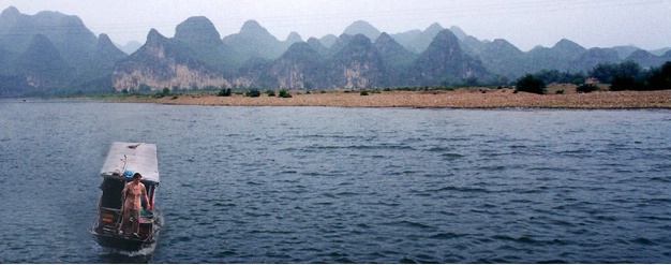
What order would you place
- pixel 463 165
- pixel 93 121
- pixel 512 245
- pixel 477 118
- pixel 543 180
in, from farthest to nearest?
pixel 93 121 → pixel 477 118 → pixel 463 165 → pixel 543 180 → pixel 512 245

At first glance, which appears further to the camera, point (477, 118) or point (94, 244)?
point (477, 118)

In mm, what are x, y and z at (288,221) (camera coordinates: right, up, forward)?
(-1384, -2641, 14312)

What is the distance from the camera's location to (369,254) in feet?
37.6

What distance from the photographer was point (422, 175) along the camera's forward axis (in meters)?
21.0

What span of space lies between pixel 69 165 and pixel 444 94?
202 feet

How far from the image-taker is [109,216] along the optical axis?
12.9 m

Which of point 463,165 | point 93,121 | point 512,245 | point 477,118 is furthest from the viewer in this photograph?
point 93,121

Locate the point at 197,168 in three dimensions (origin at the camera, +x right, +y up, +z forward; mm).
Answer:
(-6717, -1777, 23516)

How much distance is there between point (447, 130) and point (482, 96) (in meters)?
31.9

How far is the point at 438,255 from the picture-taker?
11.3 m

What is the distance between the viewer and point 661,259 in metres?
10.8

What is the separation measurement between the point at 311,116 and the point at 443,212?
43169 mm

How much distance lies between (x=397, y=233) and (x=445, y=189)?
575cm

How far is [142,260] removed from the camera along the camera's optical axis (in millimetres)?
11453

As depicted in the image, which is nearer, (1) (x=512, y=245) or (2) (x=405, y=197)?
(1) (x=512, y=245)

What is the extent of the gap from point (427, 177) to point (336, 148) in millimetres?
10209

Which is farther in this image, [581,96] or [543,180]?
[581,96]

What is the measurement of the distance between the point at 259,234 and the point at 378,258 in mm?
3629

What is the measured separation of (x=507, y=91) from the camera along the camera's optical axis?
251 ft

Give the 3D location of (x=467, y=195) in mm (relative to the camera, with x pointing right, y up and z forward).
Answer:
(4697, -2244, 17109)

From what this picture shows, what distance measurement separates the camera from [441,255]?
37.1 feet

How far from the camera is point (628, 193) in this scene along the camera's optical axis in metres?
16.8
